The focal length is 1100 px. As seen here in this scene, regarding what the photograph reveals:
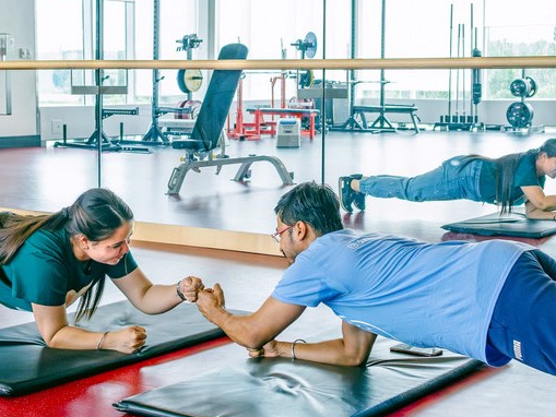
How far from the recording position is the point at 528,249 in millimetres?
2865

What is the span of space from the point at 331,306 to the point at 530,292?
27.6 inches

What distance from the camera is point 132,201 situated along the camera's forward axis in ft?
22.6

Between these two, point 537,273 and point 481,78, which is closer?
point 537,273

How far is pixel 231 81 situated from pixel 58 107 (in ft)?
4.98

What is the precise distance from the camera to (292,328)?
4.38 m

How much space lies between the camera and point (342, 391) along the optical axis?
332 cm

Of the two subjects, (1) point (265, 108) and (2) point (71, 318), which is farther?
(1) point (265, 108)

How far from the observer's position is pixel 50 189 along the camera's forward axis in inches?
314

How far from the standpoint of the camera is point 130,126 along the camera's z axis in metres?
6.77

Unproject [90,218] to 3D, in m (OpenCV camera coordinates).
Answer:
(-0.58, 0.03, 3.38)

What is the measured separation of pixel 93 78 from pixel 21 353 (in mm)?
3401

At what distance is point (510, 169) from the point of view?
18.2 feet

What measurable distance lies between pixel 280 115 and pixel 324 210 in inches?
118

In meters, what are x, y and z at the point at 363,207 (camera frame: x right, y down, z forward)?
(0.46, 0.00, 5.98)

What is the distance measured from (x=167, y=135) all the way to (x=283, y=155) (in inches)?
32.0

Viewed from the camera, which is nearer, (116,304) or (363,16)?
(116,304)

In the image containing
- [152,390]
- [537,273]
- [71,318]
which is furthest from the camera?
[71,318]

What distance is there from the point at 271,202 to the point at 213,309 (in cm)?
343

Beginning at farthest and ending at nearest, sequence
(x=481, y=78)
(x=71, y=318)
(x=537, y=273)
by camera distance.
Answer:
(x=481, y=78) → (x=71, y=318) → (x=537, y=273)

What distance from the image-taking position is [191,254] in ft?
20.7

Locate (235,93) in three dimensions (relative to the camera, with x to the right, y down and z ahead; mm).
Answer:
(-250, -676, 6420)

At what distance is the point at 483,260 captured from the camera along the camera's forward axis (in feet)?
9.20
